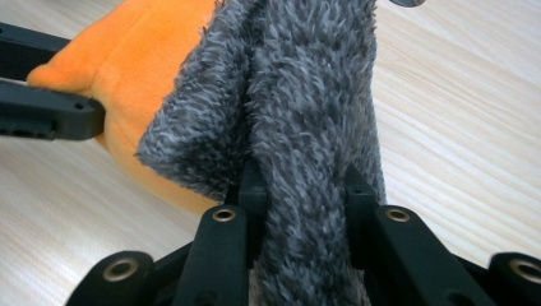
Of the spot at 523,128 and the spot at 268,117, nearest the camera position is the spot at 268,117.
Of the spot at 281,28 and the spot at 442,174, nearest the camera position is the spot at 281,28.
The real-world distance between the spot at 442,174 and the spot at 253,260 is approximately 192mm.
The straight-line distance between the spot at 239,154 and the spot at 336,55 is 42mm.
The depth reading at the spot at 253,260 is 75mm.
